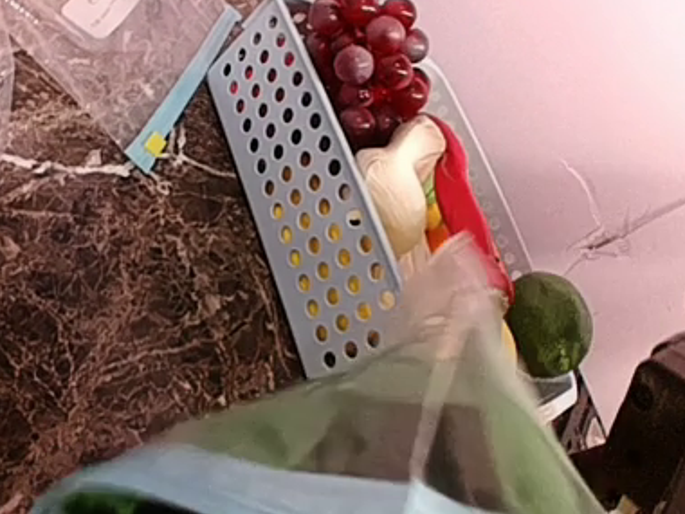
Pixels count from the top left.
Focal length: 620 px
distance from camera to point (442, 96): 51.0 cm
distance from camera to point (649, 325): 67.5 cm
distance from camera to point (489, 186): 48.5 cm
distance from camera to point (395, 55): 31.4 cm
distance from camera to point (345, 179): 31.4 cm
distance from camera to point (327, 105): 32.0 cm
